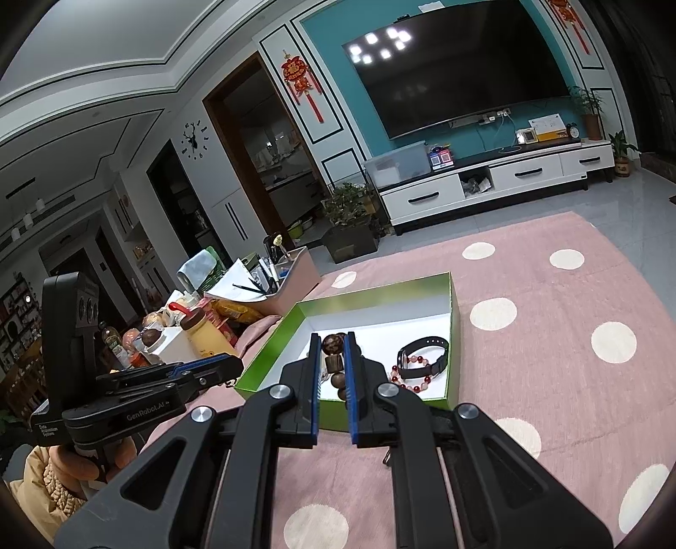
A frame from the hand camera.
Input: Range to the point at (461, 289)? Use m.
Output: 0.41 m
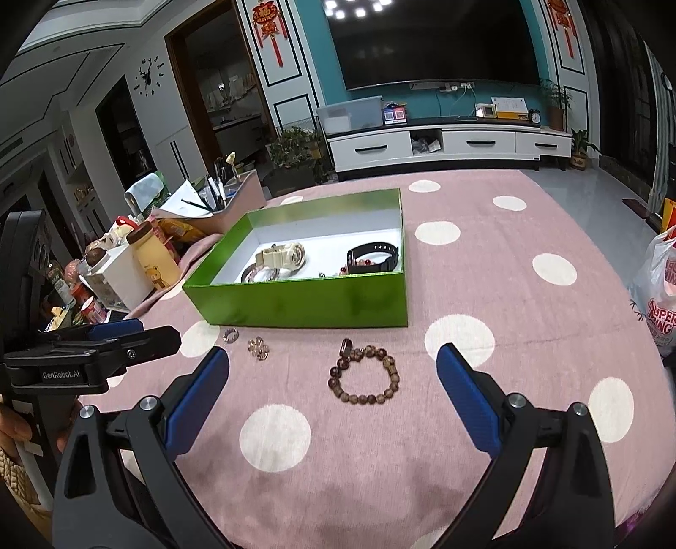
Input: Range to the point at (235, 244)? Use m.
Output: 0.42 m
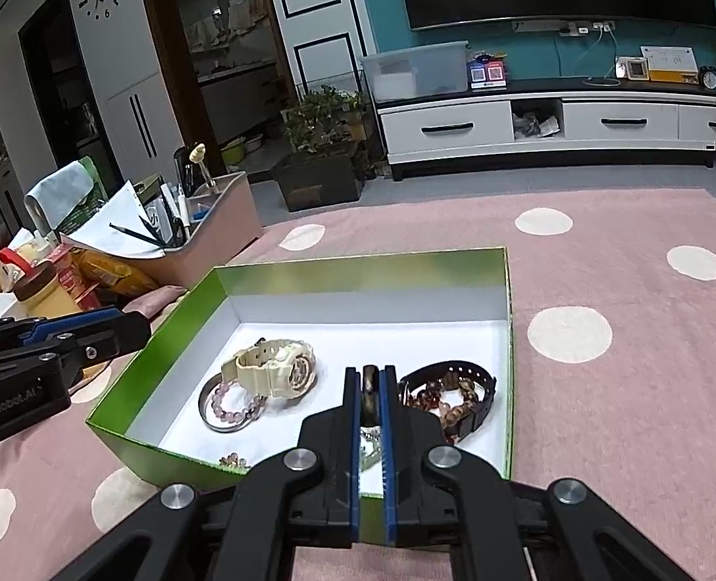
Input: Range to the point at (40, 434)? Use m.
Output: 0.33 m
